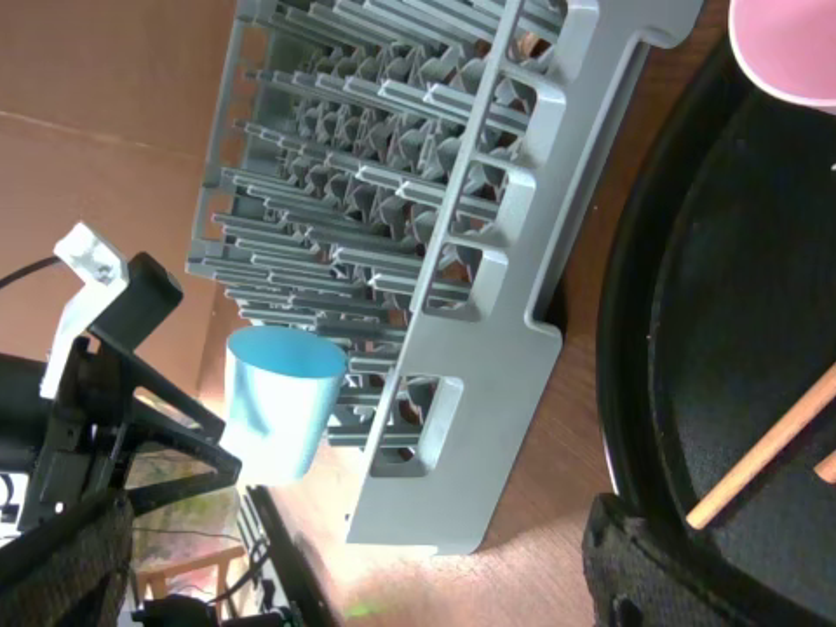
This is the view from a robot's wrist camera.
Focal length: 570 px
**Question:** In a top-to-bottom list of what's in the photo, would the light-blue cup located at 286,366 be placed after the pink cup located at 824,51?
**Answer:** yes

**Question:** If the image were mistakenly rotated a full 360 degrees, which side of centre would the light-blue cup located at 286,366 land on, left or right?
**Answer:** left

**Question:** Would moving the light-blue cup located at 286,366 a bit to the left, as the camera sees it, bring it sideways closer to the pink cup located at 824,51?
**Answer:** no

